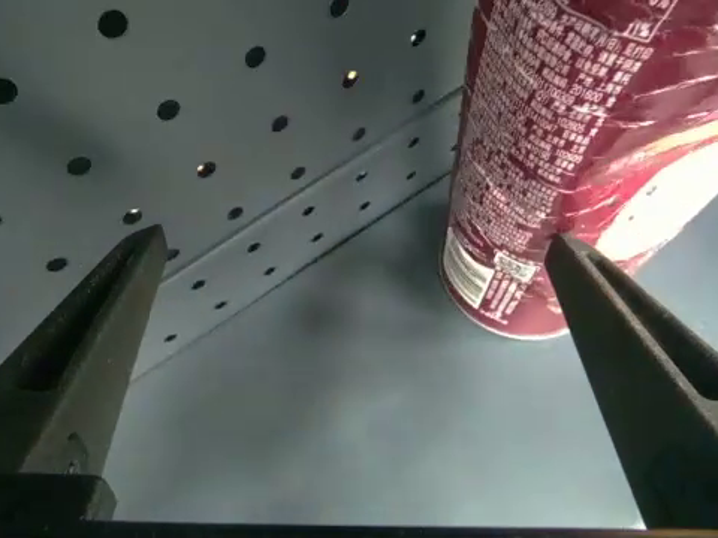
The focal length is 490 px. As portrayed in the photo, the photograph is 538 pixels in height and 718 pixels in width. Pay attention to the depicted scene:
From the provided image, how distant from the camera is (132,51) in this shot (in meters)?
0.10

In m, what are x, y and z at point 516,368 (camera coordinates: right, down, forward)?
(0.063, 0.040, 0.201)

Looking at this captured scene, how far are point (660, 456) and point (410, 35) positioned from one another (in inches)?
5.06

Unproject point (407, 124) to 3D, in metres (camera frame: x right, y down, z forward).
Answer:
(0.018, -0.055, 0.187)

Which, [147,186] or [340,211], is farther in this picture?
[340,211]

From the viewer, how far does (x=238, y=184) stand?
0.15 metres

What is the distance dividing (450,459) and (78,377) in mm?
146

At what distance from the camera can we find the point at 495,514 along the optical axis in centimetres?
17.9

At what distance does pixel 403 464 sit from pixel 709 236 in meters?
0.17

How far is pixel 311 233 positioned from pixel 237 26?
0.10m

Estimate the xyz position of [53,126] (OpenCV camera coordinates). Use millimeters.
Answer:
(-69, -32, 104)

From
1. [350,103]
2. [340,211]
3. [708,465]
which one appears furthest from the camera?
[340,211]

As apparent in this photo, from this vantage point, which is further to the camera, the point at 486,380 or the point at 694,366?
the point at 486,380

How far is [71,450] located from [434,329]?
0.15m

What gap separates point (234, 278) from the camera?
193mm

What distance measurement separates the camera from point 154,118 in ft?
0.39

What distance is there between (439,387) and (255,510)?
8.5 centimetres

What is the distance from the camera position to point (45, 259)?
0.424ft

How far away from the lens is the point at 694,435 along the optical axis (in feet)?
0.27

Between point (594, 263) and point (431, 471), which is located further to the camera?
point (431, 471)

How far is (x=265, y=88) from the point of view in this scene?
0.437 ft

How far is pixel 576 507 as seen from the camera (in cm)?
18.1

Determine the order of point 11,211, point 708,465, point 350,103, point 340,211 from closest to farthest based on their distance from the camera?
point 708,465, point 11,211, point 350,103, point 340,211
